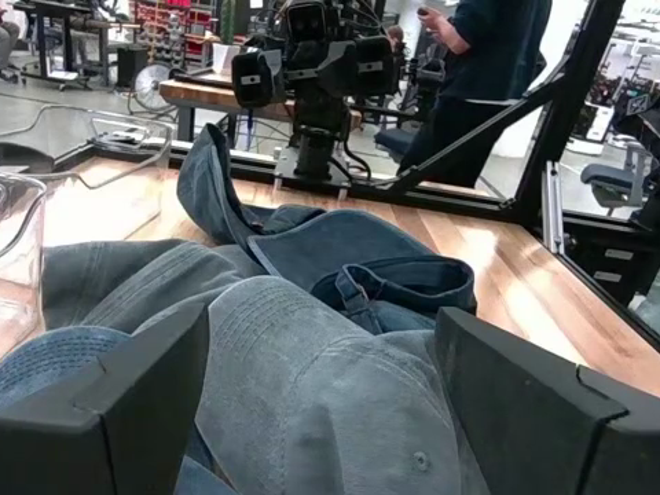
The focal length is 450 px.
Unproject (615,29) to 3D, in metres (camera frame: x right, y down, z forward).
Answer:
(0.414, -0.318, 0.683)

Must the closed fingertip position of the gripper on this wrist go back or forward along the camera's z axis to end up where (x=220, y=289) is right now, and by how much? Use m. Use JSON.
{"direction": "forward", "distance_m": 0.220}

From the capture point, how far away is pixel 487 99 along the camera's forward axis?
2.385m

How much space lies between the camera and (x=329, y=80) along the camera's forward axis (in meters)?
0.525

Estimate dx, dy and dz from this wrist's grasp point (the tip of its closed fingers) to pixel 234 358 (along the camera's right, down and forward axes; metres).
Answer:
(-0.045, 0.032, 0.094)

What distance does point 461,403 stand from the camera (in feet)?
0.317

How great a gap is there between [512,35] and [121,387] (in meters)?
2.570

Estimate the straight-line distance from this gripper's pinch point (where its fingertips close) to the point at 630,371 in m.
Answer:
0.449

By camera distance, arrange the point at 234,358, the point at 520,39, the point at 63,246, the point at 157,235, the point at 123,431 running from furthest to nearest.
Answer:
the point at 520,39 > the point at 157,235 > the point at 63,246 > the point at 234,358 > the point at 123,431

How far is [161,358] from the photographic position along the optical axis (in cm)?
7.3

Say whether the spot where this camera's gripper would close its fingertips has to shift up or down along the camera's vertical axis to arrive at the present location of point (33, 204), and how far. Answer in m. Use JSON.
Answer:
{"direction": "up", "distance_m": 0.052}

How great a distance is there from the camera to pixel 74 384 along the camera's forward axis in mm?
62

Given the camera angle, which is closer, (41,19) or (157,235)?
(157,235)

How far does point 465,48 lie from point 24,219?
2.356 m

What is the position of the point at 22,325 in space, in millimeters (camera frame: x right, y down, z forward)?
(-244, 62, 331)

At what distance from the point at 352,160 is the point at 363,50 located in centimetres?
30.5

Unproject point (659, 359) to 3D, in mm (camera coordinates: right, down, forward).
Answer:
(332, 114, 476)

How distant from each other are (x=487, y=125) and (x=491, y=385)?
2.438 ft

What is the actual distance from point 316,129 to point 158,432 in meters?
0.680

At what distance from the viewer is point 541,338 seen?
468 mm

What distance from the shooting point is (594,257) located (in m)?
0.855

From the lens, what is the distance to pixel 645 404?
66 mm

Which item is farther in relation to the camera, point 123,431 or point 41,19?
point 41,19

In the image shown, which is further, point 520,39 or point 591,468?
point 520,39

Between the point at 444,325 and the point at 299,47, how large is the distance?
20.27 inches

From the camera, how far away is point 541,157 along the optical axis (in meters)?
0.770

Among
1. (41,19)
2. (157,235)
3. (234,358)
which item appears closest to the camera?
(234,358)
